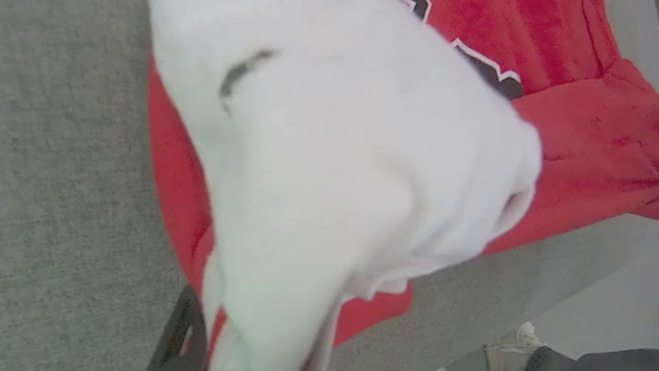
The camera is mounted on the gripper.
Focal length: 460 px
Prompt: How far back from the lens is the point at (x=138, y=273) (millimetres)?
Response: It's roughly 120 millimetres from the lens.

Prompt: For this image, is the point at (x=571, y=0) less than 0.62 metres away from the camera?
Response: Yes

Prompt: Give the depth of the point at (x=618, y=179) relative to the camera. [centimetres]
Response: Somewhere near 26.4 centimetres.

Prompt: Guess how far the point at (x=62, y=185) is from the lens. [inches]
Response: It's about 4.2 inches away.

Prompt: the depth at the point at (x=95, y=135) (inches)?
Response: Roughly 4.4 inches from the viewpoint.

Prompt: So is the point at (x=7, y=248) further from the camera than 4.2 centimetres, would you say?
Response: Yes

